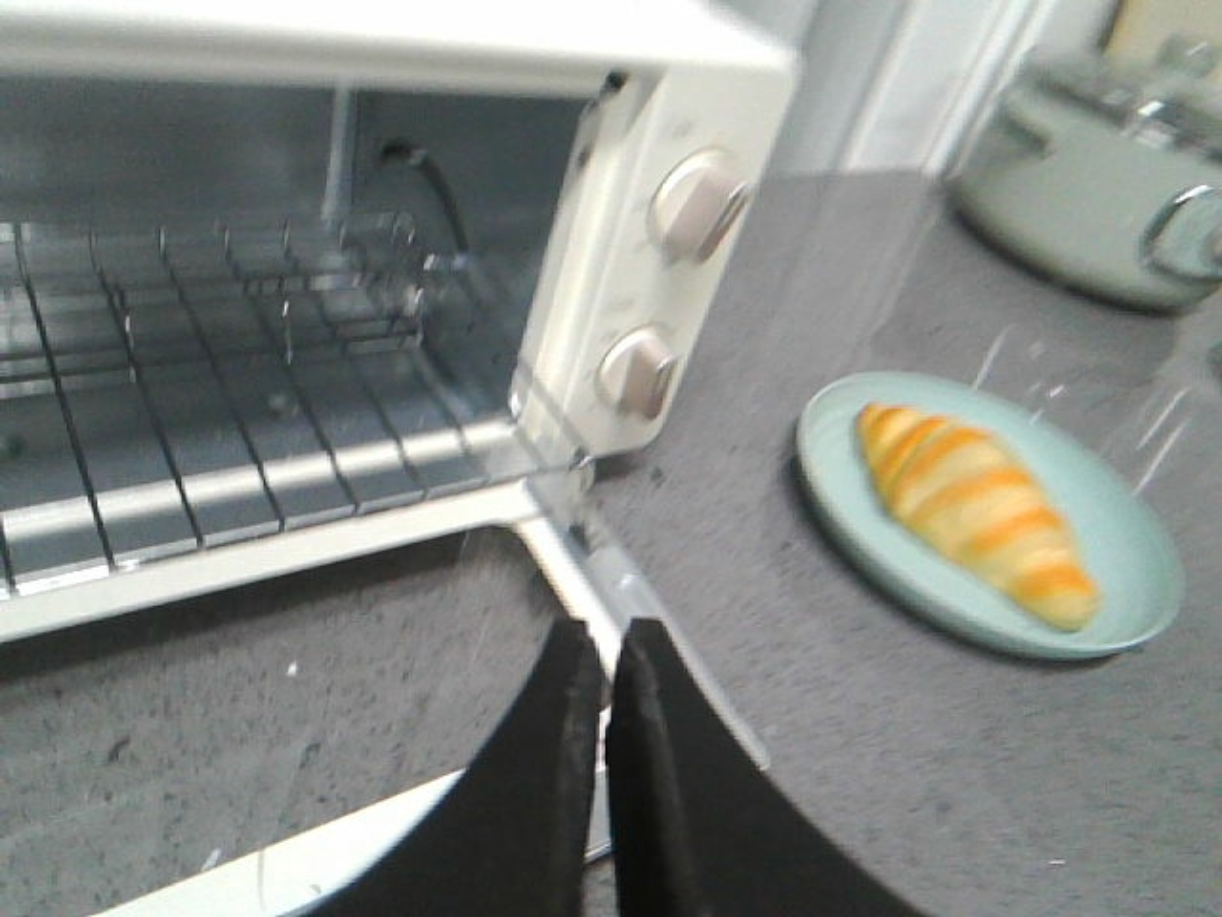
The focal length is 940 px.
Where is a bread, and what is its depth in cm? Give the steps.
Position in the image: (951, 486)
Edge pixels: (861, 413), (1098, 594)
Apparent span = sqrt((1098 - 861)^2 + (594 - 413)^2) = 298 px
Physical span: about 14.5 cm
Depth = focal length * physical span / apparent span = 940 * 14.5 / 298 = 45.7 cm
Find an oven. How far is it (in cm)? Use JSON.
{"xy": [358, 268], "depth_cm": 47.0}
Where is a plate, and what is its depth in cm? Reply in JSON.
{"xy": [1131, 554], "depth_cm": 51.4}
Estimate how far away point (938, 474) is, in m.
0.471
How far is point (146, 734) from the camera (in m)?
0.296
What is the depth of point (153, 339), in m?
0.389
